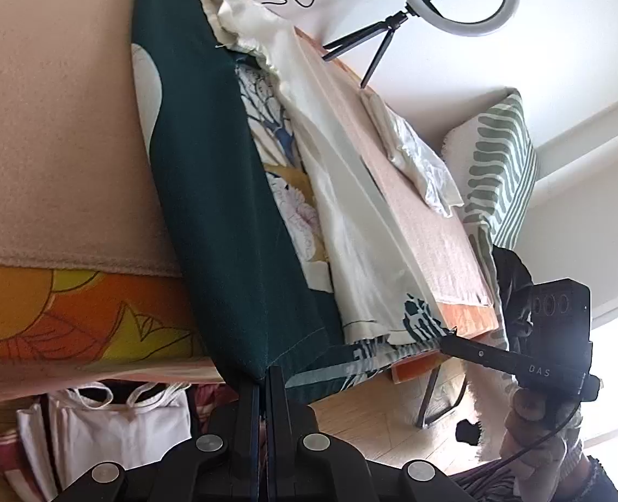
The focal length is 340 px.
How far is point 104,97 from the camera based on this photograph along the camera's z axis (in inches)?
6.27

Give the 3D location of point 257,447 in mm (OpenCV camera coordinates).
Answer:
(-12, 48, 72)

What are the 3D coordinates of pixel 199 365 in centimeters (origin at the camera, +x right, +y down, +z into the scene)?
(-5.0, 5.2, 14.1)

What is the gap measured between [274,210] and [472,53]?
2.954 feet

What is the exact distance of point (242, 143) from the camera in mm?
209

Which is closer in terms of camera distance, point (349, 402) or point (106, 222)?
point (106, 222)

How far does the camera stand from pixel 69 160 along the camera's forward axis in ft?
0.420

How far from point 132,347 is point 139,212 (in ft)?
0.217

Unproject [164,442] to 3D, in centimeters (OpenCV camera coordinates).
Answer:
(-19.5, 26.3, 37.6)

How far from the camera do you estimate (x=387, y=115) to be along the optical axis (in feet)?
1.767

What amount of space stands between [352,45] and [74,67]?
0.561 m

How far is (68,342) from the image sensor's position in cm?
9.8

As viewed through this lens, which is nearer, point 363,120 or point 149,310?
point 149,310

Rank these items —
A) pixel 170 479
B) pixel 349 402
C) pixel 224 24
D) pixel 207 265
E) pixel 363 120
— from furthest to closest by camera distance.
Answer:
pixel 349 402 > pixel 363 120 > pixel 224 24 > pixel 207 265 > pixel 170 479

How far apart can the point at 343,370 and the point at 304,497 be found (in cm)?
13.0

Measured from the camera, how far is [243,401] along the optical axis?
0.296 feet

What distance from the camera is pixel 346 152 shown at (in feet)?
1.141

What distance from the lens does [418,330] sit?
253 mm

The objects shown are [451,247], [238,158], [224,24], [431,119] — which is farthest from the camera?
[431,119]

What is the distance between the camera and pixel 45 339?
0.301 ft

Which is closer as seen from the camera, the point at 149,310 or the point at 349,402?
the point at 149,310

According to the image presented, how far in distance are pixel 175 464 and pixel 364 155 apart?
1.349 ft

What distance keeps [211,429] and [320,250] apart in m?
0.166
